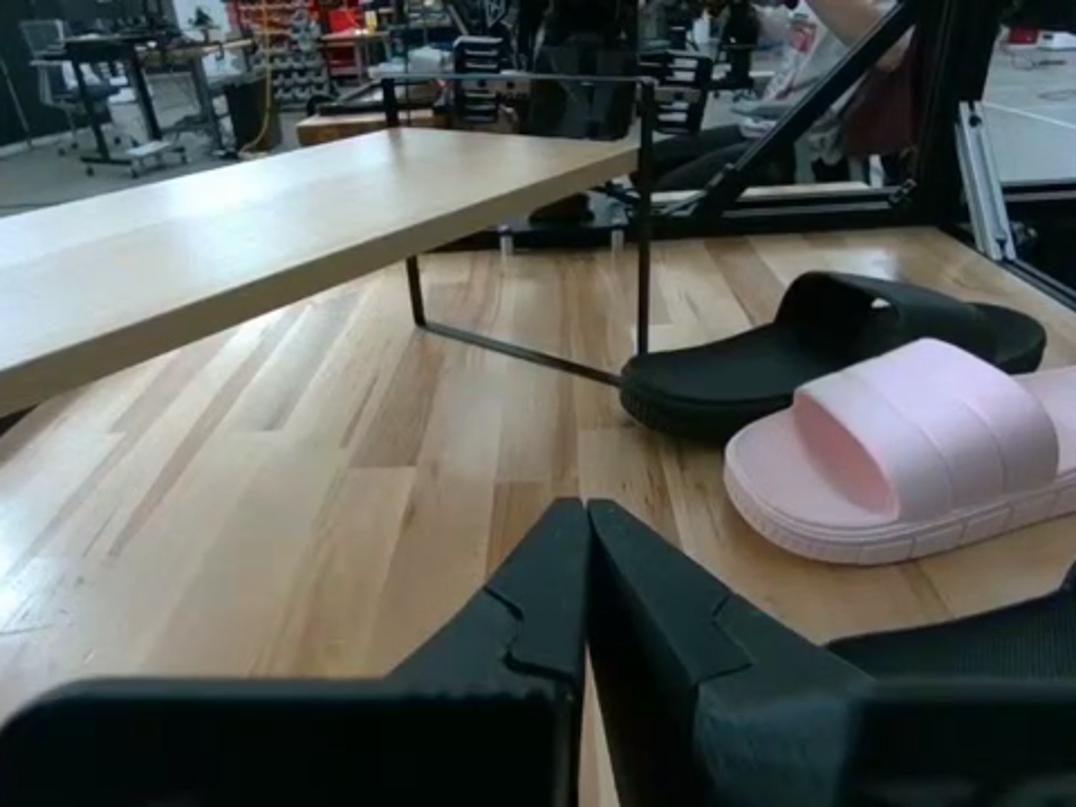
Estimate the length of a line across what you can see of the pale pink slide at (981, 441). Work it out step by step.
True size ≈ 8.3 cm
Edges: (954, 349), (1007, 529)
Apparent size = √((1007 − 954)² + (529 − 349)²) = 188 px
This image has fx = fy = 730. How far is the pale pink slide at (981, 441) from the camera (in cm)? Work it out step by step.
Depth = focal length × true size ÷ apparent size = 730 × 8.3 ÷ 188 = 32.2 cm
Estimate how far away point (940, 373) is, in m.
0.32
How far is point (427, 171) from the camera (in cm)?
36.5
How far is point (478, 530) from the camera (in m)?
0.35
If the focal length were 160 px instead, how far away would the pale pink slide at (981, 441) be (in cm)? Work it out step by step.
Depth = focal length × true size ÷ apparent size = 160 × 8.3 ÷ 188 = 7.1 cm
